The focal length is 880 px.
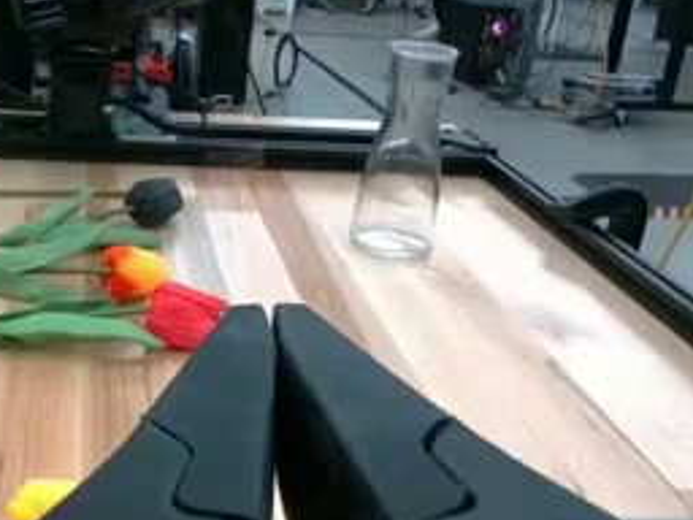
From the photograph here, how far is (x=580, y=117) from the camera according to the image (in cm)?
478.0

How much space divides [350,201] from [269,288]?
0.19 meters

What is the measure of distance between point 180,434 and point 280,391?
1.7 centimetres

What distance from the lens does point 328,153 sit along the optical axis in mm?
785

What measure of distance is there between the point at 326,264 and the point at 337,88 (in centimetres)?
429.9

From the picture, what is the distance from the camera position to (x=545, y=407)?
47.2 cm

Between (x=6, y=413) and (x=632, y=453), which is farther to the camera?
(x=632, y=453)

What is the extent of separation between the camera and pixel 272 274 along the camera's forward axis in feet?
1.86

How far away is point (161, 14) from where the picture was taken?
0.57 meters

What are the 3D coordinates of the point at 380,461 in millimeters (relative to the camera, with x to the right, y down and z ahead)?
(2, 15, 70)

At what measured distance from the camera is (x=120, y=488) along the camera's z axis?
62mm

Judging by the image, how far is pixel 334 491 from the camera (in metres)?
0.08

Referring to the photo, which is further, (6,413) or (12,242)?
(12,242)

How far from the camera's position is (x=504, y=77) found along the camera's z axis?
5.23m

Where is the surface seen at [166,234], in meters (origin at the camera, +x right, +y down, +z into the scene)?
(-0.127, -0.018, 0.603)

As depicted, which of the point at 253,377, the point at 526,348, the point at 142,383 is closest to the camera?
the point at 253,377

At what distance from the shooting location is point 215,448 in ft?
0.23

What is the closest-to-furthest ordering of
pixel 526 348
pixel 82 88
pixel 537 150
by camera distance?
pixel 526 348 < pixel 82 88 < pixel 537 150

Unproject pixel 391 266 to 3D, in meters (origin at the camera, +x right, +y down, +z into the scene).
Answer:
(0.027, 0.004, 0.610)

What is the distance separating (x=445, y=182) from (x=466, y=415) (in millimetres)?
377

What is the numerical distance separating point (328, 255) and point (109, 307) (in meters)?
0.17

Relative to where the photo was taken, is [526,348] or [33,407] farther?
[526,348]

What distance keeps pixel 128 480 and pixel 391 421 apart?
23 millimetres
